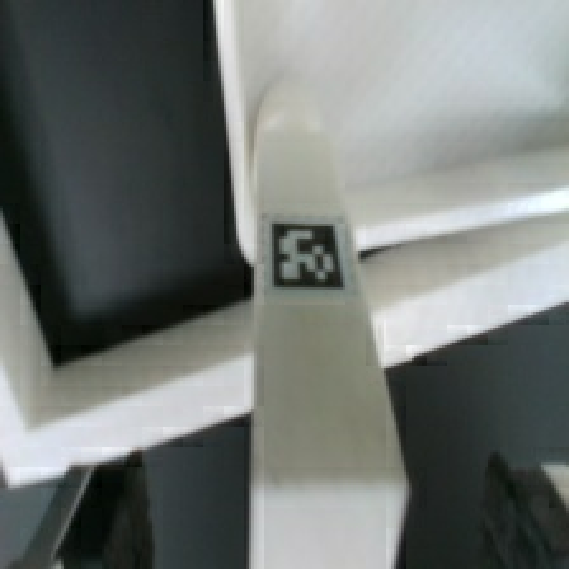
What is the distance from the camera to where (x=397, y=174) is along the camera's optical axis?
0.696 feet

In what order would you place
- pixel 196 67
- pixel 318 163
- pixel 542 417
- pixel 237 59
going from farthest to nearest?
pixel 542 417 > pixel 196 67 > pixel 237 59 > pixel 318 163

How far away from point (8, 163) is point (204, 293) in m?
0.104

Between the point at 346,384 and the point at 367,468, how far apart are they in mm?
15

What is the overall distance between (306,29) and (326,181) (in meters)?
0.062

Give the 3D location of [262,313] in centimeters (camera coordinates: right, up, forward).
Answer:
(-0.7, -0.5, 10.7)

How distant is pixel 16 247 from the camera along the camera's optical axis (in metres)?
0.217

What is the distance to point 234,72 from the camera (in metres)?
0.173

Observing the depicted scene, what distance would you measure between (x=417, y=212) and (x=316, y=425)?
0.428 feet

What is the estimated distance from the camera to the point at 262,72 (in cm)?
19.4

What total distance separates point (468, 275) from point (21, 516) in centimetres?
29.5

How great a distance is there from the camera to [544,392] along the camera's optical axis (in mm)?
262

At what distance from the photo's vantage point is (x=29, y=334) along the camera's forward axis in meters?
0.222

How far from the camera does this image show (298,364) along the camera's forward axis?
0.316ft

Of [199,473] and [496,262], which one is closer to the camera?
[496,262]

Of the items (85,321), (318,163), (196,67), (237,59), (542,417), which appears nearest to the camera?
(318,163)

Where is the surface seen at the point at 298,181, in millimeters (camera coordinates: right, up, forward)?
(4, 20, 147)

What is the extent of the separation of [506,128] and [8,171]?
255 millimetres

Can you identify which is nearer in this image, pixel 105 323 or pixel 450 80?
pixel 450 80

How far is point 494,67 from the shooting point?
198 mm

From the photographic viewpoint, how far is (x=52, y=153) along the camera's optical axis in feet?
0.667

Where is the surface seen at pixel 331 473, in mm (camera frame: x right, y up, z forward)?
(8, -21, 79)
